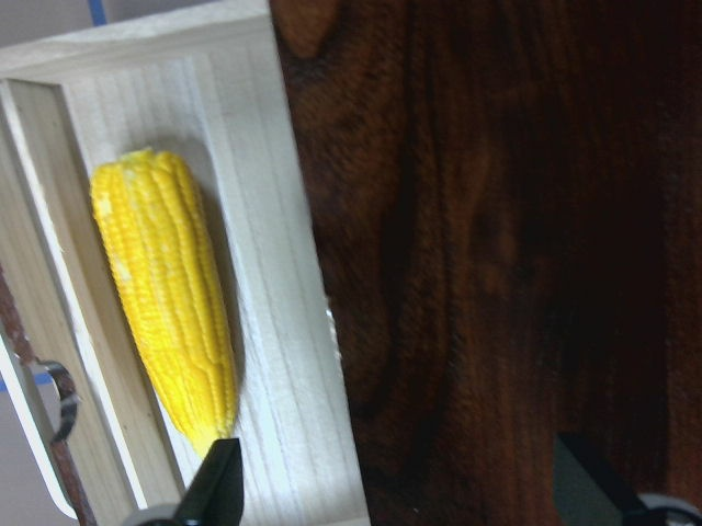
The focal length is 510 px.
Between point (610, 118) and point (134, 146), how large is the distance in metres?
0.237

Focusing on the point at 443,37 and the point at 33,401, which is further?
the point at 33,401

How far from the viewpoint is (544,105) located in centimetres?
20.2

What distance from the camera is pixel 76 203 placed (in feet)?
0.899

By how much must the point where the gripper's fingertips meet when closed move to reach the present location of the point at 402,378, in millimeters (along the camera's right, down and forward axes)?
(9, -7, 64)

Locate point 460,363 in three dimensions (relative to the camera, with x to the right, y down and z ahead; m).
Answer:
(0.047, 0.043, 0.225)

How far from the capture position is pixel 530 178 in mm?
208

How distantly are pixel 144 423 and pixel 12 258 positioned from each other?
127mm

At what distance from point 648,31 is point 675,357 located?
0.141m

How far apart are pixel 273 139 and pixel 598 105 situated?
0.532ft

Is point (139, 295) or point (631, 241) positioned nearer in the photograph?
point (631, 241)

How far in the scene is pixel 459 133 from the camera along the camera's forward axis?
7.96 inches

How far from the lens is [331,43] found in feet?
0.632

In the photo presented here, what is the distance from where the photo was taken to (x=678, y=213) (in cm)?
21.5

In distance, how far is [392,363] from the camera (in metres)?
0.222

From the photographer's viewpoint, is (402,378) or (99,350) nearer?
(402,378)

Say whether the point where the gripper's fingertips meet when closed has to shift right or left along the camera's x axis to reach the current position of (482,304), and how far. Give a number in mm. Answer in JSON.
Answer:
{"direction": "right", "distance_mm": 43}

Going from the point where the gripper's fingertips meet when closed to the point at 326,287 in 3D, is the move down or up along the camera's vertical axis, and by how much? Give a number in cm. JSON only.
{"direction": "up", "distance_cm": 4.8}

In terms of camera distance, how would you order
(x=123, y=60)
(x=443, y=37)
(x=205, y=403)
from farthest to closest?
(x=205, y=403)
(x=123, y=60)
(x=443, y=37)

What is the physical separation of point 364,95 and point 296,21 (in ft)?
0.121

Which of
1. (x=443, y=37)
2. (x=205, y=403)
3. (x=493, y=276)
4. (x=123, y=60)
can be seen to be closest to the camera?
(x=443, y=37)

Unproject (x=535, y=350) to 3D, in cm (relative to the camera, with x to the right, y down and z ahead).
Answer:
(8.1, 3.8, 22.6)

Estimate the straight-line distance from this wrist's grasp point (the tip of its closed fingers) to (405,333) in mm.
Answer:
66

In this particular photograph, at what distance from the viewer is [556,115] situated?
203 millimetres

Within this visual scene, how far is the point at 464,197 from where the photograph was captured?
208 millimetres

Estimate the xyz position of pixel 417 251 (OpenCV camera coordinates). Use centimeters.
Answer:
(2.6, -0.6, 21.2)

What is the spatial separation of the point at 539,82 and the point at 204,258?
177 millimetres
